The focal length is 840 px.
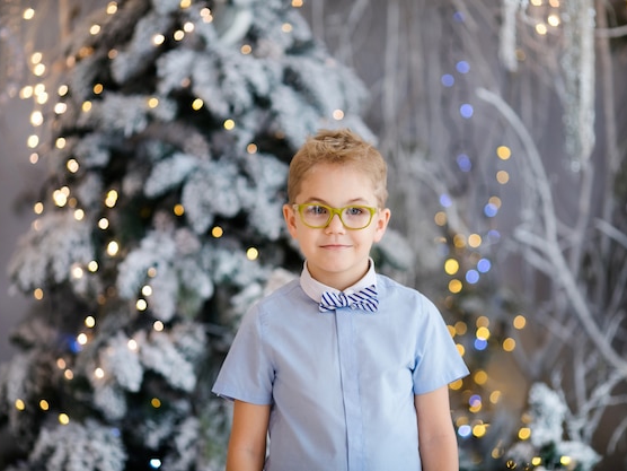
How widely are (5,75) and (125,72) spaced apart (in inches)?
32.5

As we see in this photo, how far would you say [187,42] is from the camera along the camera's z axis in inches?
107

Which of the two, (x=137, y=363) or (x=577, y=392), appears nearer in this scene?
(x=137, y=363)

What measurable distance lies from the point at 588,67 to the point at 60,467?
89.4 inches

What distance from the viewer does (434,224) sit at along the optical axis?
10.6 ft

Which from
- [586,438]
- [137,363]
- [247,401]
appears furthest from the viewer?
[586,438]

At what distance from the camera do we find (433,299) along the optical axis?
3197 millimetres

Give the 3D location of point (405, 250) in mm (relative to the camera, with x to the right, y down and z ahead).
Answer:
(317, 51, 2883)

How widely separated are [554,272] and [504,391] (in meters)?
0.50

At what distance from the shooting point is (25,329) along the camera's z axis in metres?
3.11

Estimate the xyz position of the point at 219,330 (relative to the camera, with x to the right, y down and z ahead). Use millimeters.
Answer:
(-313, 315, 2785)

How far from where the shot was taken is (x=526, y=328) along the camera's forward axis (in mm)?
3265

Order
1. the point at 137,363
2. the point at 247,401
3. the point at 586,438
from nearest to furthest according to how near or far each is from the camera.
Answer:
the point at 247,401 < the point at 137,363 < the point at 586,438

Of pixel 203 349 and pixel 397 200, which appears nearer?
pixel 203 349

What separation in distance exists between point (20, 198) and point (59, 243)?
0.68 m

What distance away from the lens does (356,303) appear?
1526 millimetres

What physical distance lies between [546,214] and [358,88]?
905 millimetres

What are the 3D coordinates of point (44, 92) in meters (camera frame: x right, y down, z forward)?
(-0.99, -0.53, 3.09)

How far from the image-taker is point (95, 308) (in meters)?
2.88

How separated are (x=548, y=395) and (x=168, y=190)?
4.98 feet

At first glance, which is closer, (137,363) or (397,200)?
(137,363)

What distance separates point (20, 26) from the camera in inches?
127

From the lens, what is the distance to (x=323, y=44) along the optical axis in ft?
10.1
